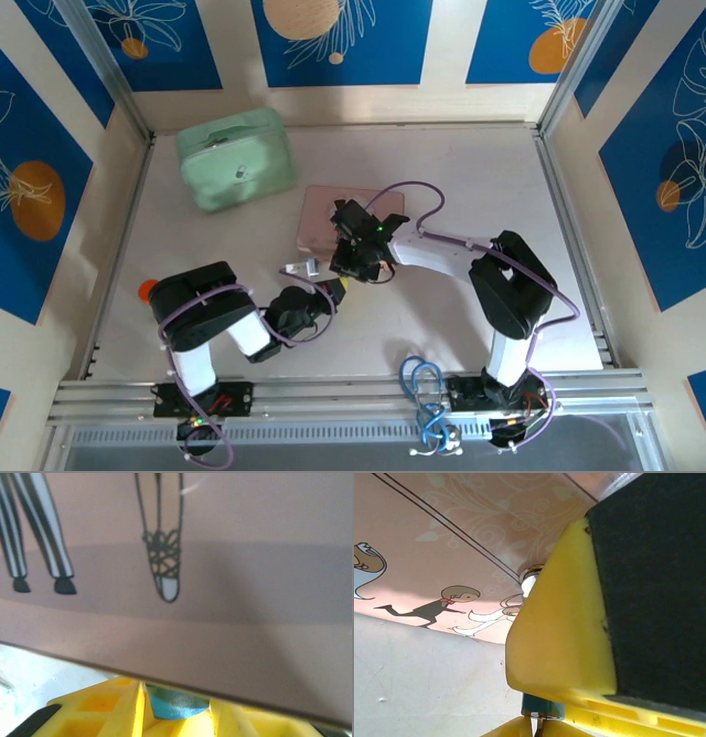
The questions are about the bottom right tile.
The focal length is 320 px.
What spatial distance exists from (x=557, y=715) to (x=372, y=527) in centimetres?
7.0

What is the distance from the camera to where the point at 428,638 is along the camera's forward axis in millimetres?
135

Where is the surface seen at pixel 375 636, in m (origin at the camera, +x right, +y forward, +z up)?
(-0.058, 0.118, -0.012)

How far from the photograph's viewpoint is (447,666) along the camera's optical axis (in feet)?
0.447

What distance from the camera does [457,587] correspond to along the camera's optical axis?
0.110 m

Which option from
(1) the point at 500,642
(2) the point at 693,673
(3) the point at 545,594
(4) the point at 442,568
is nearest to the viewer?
(2) the point at 693,673

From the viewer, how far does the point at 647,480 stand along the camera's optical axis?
58mm

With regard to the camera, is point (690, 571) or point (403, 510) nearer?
point (690, 571)

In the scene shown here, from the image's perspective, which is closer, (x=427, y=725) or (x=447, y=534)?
(x=447, y=534)

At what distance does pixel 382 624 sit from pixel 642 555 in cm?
10.2

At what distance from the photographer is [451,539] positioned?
88 mm

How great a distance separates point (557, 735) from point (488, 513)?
59 millimetres

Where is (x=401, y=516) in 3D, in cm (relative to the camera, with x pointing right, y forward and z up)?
(-3.1, 7.8, 2.2)

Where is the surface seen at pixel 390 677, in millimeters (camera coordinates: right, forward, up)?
(-51, 115, -27)

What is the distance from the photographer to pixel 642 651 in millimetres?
52

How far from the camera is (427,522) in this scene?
0.081 meters

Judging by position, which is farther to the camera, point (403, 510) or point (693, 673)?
point (403, 510)

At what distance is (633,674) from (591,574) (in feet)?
0.068

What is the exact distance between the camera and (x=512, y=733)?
0.260 ft

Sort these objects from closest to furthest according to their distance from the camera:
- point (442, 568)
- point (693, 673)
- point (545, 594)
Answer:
point (693, 673), point (545, 594), point (442, 568)

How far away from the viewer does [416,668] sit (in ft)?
0.407

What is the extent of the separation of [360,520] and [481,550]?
0.105 ft
